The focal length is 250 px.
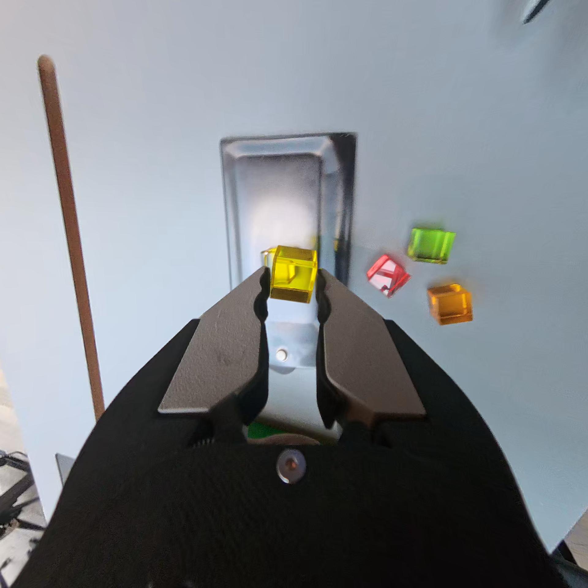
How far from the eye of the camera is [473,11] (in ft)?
0.532

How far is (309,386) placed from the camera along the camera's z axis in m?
0.276

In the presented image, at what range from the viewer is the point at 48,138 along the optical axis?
24.8 cm

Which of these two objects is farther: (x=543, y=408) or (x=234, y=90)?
(x=543, y=408)

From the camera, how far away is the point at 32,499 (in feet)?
6.316

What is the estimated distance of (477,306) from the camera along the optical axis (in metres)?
0.216

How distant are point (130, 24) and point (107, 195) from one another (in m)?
0.142

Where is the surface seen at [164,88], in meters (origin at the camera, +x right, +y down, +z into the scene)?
(-0.111, -0.177, 0.212)

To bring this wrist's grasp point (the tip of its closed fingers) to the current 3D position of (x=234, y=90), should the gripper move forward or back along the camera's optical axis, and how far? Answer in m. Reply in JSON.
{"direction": "forward", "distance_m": 0.050}

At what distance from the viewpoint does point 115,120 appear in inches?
9.01

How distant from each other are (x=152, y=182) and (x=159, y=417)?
0.813ft

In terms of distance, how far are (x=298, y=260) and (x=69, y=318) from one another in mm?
344

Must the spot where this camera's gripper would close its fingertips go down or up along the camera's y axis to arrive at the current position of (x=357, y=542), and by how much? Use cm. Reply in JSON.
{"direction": "down", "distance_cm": 5.6}

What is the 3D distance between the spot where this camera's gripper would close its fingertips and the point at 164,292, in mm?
190

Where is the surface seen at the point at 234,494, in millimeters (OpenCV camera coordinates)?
(-11, 37, 46)

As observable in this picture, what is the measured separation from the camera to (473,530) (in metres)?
0.042

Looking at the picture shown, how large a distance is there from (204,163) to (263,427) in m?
0.293

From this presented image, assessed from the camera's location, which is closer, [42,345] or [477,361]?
[477,361]

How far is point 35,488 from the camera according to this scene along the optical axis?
1.928m

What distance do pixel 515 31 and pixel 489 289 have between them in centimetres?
17.7

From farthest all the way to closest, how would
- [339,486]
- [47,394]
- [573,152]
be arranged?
[47,394], [573,152], [339,486]

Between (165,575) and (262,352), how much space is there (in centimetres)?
5.0

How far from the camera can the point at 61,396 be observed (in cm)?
36.6

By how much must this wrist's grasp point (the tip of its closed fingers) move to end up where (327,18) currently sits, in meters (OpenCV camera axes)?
(0.024, -0.184, 0.025)

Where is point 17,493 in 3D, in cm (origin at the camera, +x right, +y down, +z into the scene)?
(-189.8, 137.1, 169.2)

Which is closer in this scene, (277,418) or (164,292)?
(164,292)

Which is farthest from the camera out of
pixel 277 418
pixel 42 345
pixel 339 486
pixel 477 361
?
pixel 42 345
